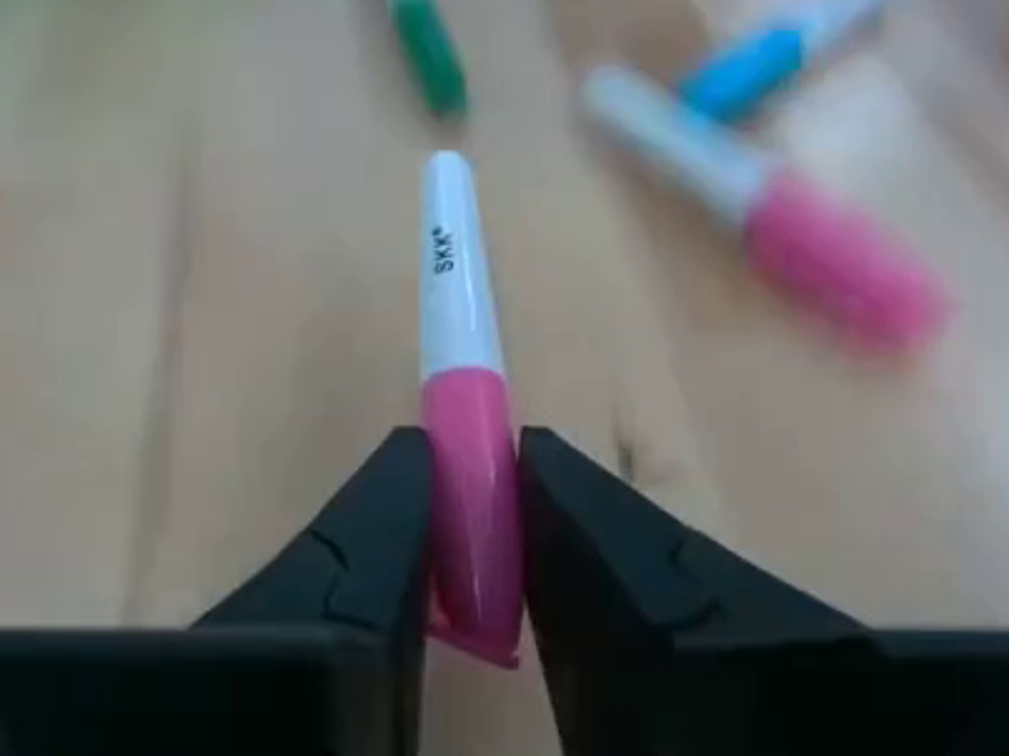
What's the minimum gripper opening that fits around the marker at [474, 481]? (Unit: millimeters) Tell me briefly.
In reality, the marker at [474, 481] is 11 millimeters wide.
Looking at this photo, what's the depth of the marker at [474, 481]? (Unit: millimeters) Tell me briefly.
The depth of the marker at [474, 481] is 96 millimeters.
